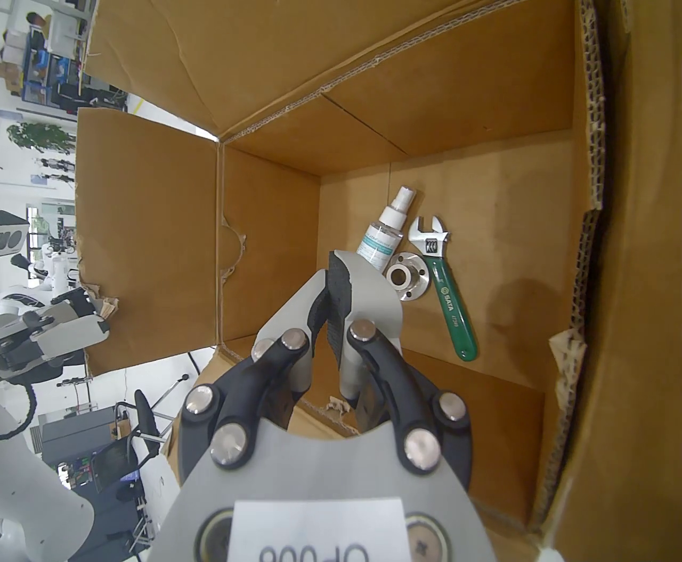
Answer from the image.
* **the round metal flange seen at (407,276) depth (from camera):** 27.5 centimetres
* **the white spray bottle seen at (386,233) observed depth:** 27.5 centimetres
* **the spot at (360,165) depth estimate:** 31.7 centimetres
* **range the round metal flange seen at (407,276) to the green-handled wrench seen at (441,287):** 3.6 centimetres
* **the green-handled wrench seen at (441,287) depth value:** 25.9 centimetres
